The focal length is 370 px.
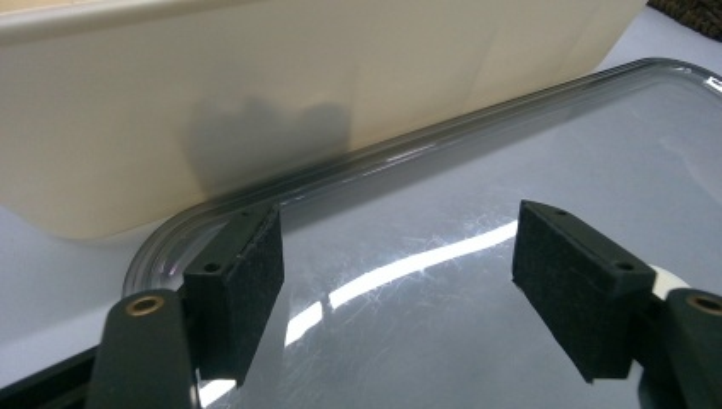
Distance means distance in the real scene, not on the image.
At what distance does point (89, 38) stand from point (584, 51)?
0.655ft

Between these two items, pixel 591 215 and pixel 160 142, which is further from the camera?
pixel 591 215

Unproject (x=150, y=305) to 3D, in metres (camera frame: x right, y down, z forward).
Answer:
(-0.036, 0.017, 0.063)

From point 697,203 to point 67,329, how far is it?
236mm

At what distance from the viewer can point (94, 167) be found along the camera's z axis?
0.100 metres

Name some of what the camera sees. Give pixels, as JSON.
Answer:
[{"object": "clear plastic lid", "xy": [475, 282]}]

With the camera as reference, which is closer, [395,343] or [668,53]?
[395,343]

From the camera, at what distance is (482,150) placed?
0.164 metres

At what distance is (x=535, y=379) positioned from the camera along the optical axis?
0.361ft

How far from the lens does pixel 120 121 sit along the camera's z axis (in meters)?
0.093

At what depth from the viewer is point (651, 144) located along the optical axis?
0.175 metres

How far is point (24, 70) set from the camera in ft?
0.244

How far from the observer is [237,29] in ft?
0.290

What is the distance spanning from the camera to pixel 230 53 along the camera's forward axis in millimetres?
92

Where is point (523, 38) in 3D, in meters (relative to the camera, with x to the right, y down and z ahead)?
(0.064, -0.066, 0.146)

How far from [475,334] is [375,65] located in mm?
92

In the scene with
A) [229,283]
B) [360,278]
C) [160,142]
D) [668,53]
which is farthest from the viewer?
[668,53]

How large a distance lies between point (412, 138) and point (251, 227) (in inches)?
3.79
